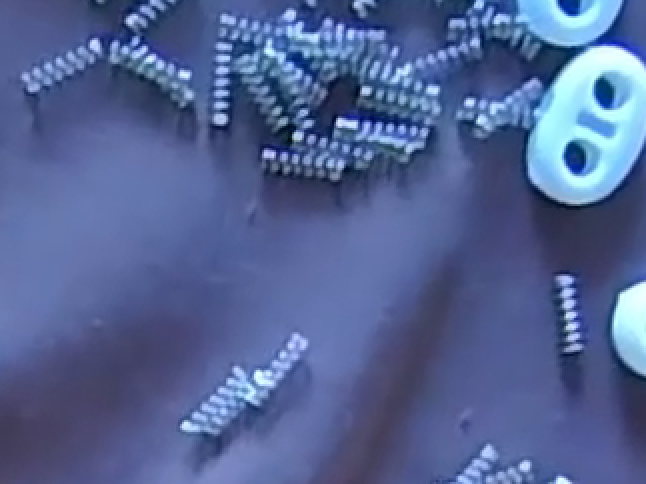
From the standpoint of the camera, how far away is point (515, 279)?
0.207 metres

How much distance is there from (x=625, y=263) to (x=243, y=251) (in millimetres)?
55

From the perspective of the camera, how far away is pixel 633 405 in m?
0.210

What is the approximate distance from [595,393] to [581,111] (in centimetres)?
4.1

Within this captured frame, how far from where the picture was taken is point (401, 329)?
0.200m

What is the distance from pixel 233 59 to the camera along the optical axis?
19.8cm

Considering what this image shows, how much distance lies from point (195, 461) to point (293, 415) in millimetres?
15

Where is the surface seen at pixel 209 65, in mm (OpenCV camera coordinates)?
(-16, -24, 198)

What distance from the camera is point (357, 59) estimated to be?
0.200 meters

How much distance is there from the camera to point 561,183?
202mm

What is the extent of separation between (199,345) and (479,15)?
0.060 metres

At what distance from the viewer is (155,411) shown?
197mm

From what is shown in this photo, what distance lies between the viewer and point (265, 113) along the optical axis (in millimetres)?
199

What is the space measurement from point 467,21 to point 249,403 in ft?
0.201

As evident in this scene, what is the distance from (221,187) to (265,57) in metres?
0.019

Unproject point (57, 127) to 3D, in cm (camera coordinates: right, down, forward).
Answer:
(-3.6, -1.6, 19.7)

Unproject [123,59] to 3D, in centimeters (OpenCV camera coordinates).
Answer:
(-2.7, -2.5, 19.5)

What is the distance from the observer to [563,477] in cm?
20.8
